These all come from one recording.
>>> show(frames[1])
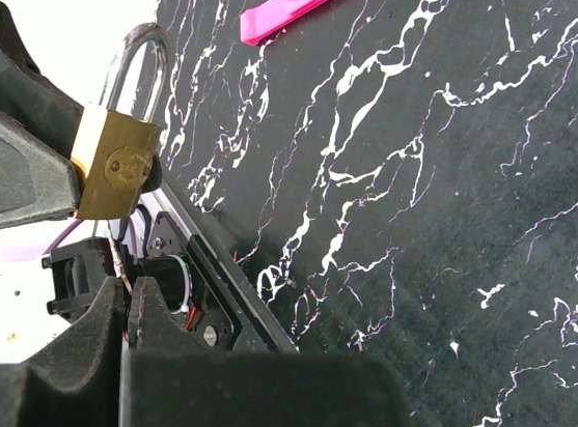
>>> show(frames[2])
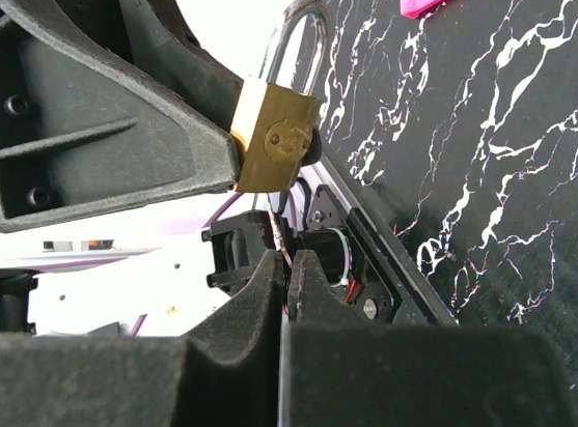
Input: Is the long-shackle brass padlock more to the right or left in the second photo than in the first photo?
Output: right
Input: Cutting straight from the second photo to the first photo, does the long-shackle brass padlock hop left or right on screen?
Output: left
